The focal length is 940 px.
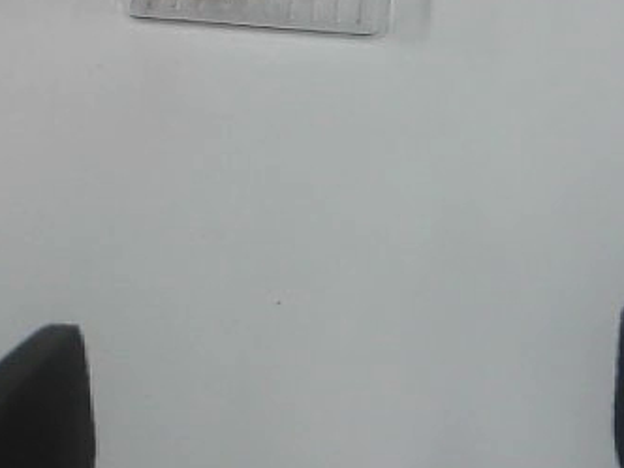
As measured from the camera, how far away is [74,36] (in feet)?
1.389

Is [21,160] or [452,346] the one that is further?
[21,160]

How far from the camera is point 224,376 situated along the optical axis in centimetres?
34.6

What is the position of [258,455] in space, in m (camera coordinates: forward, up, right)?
(0.333, -0.075, -0.018)

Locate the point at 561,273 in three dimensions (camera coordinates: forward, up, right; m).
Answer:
(0.363, -0.015, 0.096)

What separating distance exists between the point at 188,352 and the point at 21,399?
0.835 feet

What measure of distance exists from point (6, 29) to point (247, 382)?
0.203m

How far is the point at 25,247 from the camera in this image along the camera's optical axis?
1.223 ft

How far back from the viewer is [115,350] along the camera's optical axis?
1.154ft

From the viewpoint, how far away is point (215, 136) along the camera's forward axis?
396 mm

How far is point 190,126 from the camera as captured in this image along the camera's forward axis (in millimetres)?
398

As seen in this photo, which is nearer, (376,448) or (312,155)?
(376,448)

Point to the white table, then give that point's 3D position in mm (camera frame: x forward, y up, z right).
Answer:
(585, 134), at (394, 42, 116)

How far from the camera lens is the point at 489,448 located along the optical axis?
333 mm

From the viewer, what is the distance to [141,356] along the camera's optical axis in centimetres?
35.1

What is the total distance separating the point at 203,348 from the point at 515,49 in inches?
7.57

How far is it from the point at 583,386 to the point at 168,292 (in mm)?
156

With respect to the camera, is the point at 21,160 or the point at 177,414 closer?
the point at 177,414
